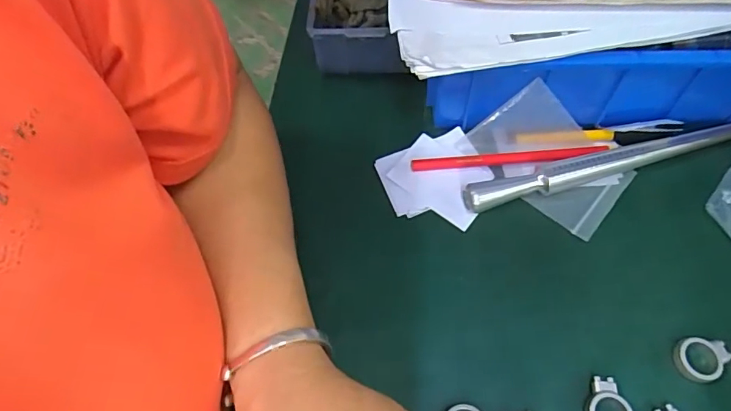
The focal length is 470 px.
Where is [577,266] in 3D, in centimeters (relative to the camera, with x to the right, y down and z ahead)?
(14.9, 4.3, 32.6)

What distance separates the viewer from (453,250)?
1.109ft

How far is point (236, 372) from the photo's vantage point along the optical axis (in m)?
0.210

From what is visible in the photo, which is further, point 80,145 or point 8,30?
point 80,145

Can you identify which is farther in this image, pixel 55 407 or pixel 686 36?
pixel 686 36

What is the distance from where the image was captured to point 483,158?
1.195ft

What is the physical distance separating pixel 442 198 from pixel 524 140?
84 mm

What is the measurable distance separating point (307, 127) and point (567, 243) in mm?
224

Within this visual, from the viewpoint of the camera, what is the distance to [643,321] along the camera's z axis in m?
0.304

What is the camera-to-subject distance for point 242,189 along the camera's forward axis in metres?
0.256

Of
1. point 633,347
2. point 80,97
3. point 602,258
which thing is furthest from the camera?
point 602,258

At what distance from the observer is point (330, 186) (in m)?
0.376

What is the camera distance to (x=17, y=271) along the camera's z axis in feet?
0.437

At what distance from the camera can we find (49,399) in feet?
0.477

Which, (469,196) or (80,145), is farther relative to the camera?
(469,196)

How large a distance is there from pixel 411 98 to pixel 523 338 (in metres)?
0.217

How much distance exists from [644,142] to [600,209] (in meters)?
0.067

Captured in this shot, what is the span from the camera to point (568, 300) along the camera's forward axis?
1.027 ft

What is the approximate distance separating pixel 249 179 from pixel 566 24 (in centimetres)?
23.6

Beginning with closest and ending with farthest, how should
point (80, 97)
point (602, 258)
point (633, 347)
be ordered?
1. point (80, 97)
2. point (633, 347)
3. point (602, 258)

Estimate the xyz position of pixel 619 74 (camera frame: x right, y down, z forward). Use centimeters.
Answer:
(18.0, -9.3, 31.9)

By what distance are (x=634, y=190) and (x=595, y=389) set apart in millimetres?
157

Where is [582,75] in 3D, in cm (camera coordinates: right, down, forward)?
(15.4, -9.3, 32.2)
